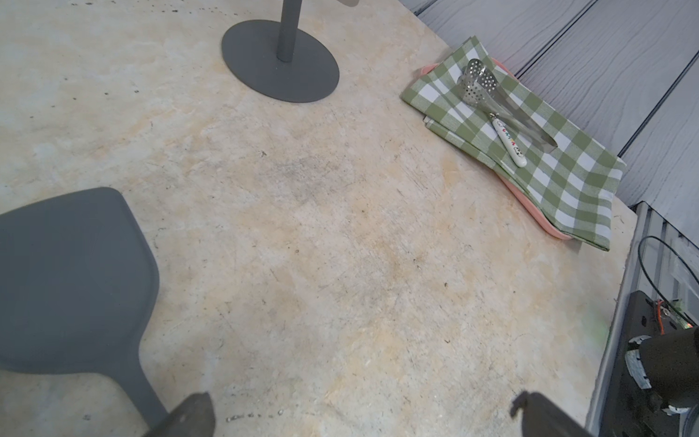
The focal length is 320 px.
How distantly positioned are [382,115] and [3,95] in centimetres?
34.6

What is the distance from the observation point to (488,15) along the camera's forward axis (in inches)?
21.13

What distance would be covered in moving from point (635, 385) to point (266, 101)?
463 millimetres

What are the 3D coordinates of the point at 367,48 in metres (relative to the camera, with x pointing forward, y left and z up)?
(0.467, -0.028, 0.234)

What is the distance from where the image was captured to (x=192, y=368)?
0.203 meters

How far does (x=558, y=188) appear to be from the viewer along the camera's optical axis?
1.445 feet

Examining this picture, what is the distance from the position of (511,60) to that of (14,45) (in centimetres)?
63.7

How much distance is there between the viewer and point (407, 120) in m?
0.411

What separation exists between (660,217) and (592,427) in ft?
1.369

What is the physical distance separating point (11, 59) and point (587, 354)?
0.589m

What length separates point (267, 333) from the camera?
0.228 meters

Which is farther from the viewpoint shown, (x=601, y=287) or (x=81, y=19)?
(x=601, y=287)

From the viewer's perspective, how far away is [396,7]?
565mm

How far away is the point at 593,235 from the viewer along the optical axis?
0.380 metres

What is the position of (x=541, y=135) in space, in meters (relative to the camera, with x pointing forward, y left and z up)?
(0.467, -0.288, 0.116)

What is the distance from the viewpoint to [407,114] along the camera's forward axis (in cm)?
41.8

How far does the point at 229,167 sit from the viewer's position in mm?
288

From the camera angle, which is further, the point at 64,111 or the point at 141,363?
the point at 64,111

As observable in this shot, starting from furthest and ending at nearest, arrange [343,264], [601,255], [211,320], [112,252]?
[601,255] → [343,264] → [211,320] → [112,252]

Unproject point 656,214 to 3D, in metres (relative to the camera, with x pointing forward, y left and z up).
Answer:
(0.509, -0.508, 0.007)

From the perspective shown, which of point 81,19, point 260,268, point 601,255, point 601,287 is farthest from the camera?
point 601,255

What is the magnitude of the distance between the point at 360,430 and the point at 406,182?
9.03 inches
